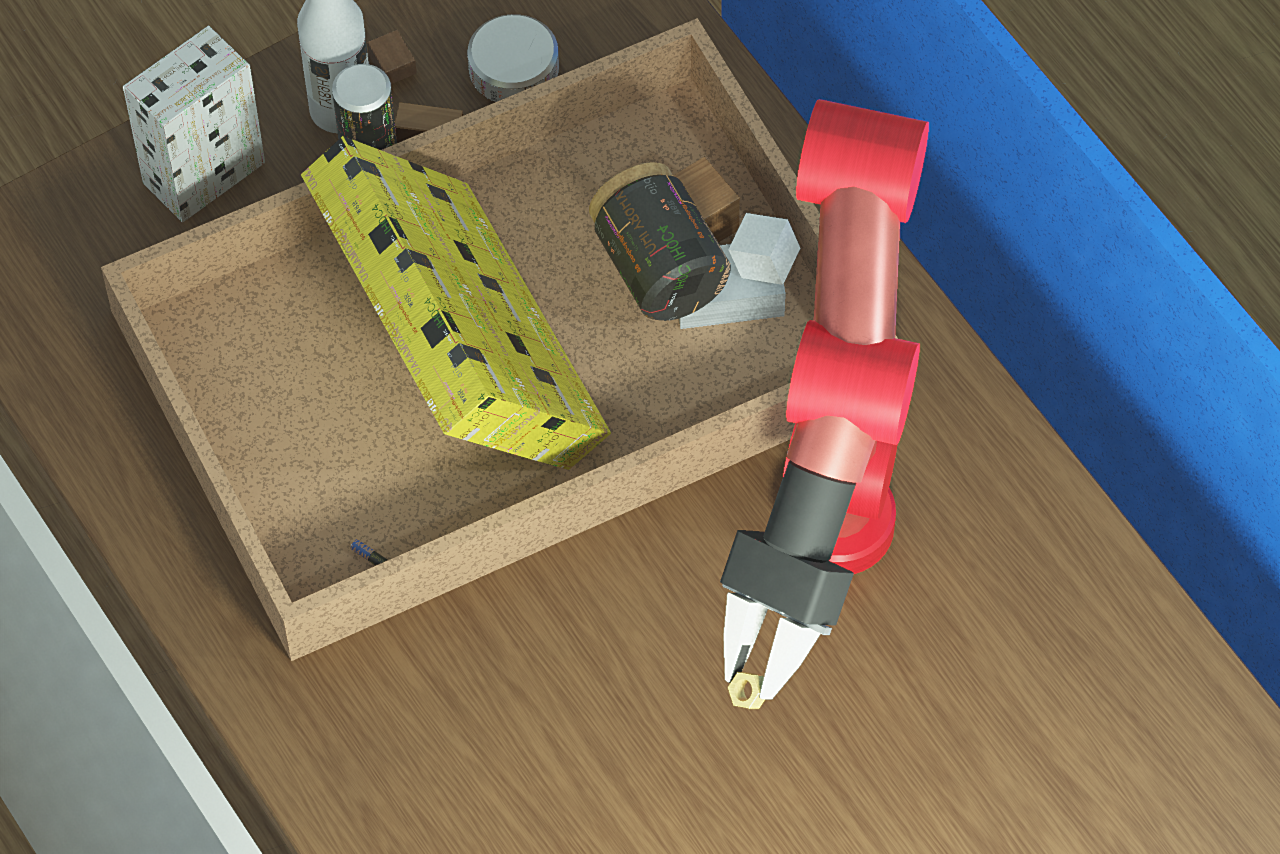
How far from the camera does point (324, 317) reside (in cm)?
371.0

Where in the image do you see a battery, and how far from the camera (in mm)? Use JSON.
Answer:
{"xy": [367, 553], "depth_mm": 3577}

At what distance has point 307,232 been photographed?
374.2cm

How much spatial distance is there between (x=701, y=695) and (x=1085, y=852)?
0.356 m

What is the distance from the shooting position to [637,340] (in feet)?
12.123

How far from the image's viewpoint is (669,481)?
3.601 m

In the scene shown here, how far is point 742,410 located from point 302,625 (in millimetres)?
429

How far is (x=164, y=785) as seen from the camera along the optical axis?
306.9 cm

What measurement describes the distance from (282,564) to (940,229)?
0.849 metres

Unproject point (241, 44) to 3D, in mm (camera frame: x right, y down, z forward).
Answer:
(-463, -445, 4744)

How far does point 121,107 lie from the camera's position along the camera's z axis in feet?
15.423

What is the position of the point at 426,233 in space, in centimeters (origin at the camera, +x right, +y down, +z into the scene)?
(-18.8, -17.0, 358.5)

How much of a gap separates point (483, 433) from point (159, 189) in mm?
460

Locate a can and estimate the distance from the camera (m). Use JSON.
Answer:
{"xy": [511, 56], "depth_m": 3.813}

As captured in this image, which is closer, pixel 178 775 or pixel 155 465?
pixel 178 775

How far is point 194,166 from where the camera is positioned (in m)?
3.712

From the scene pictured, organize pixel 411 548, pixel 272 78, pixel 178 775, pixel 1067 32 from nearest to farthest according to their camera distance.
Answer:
1. pixel 178 775
2. pixel 411 548
3. pixel 272 78
4. pixel 1067 32

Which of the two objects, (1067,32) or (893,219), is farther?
(1067,32)

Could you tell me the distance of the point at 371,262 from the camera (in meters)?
3.544
